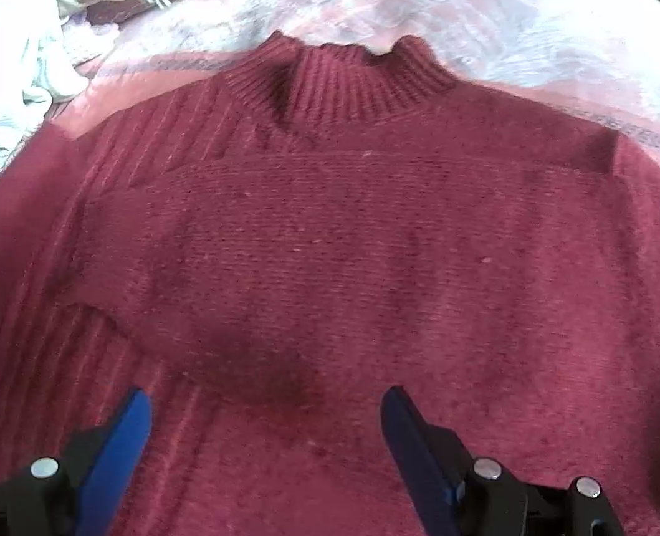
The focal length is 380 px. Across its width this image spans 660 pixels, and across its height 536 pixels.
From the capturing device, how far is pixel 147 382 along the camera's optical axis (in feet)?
0.539

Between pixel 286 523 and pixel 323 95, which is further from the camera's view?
pixel 323 95

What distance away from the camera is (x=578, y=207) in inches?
5.79

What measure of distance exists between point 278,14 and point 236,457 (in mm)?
345

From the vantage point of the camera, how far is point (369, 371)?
147 millimetres

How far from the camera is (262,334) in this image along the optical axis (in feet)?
0.532

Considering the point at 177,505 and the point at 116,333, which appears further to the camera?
the point at 116,333

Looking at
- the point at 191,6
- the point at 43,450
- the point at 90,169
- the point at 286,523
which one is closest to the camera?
the point at 286,523

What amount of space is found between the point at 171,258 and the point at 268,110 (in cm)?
10.9

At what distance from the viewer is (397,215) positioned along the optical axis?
0.168 metres

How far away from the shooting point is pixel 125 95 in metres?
0.295

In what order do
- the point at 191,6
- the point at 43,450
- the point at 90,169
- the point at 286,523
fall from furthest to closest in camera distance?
the point at 191,6, the point at 90,169, the point at 43,450, the point at 286,523

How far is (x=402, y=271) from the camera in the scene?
0.159 m

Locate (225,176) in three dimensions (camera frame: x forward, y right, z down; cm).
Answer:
(20.1, -5.6, -5.1)

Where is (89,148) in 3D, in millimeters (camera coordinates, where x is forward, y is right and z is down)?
(250, -185, -100)

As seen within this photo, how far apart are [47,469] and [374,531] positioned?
116mm

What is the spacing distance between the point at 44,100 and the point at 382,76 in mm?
368

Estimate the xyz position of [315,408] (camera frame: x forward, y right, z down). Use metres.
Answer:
(0.145, -0.005, 0.055)

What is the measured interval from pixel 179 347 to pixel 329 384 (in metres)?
0.074

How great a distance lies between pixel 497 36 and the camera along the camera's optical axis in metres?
0.231

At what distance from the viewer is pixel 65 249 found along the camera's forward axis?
213mm

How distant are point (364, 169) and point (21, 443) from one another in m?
0.256

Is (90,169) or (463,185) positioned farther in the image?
(90,169)
